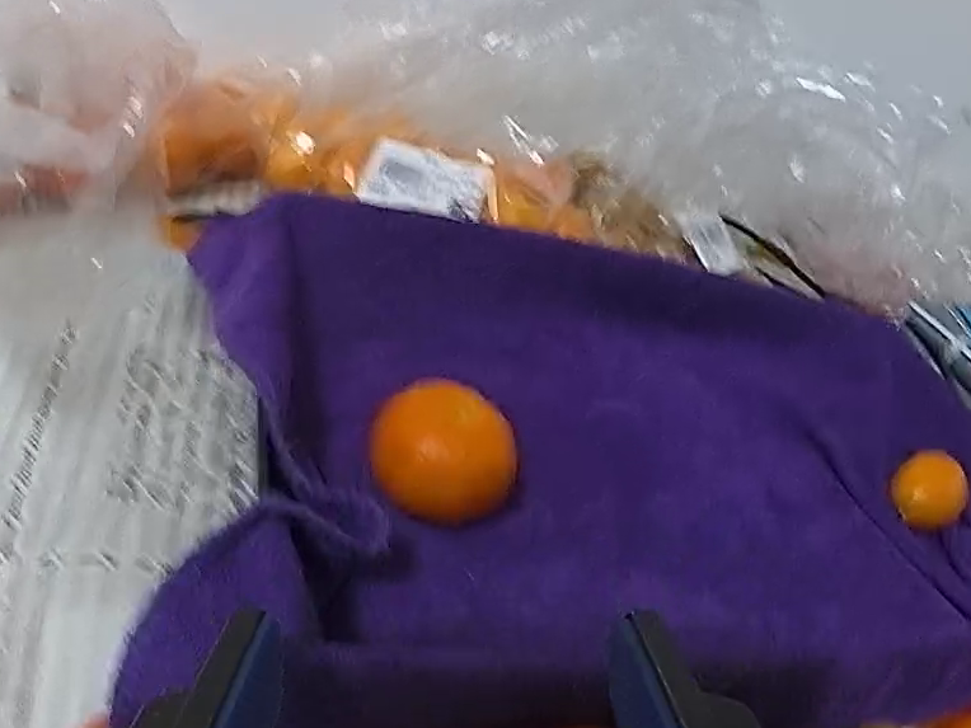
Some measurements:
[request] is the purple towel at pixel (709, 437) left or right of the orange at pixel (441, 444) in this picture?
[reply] Right.
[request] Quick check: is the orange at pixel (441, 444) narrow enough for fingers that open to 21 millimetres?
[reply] No.
